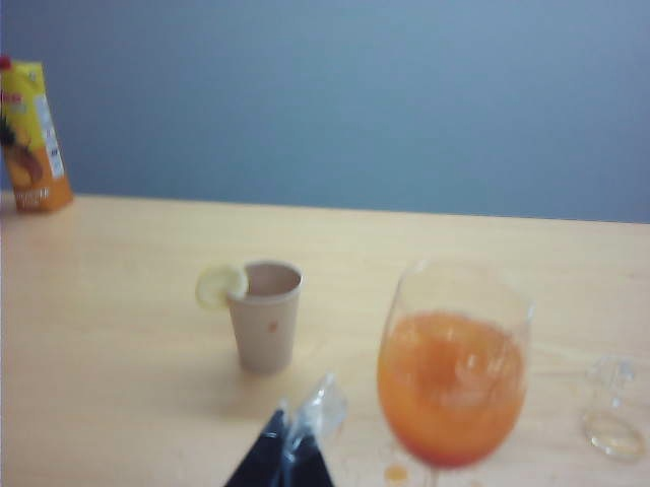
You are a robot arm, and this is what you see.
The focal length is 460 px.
Does the lemon slice located at (220, 287) stretch wider than 3 inches? Return a boolean. Answer: false
What is the Euclidean distance between the juice carton located at (33, 137) and the beige paper cup located at (266, 316)? Round it. Answer: 23 inches
Which one is less deep in the scene, the beige paper cup located at (266, 316) or the goblet located at (454, 370)? Answer: the goblet
What's the z-distance of the lemon slice located at (220, 287) from the camera? Round it. Answer: 16 inches
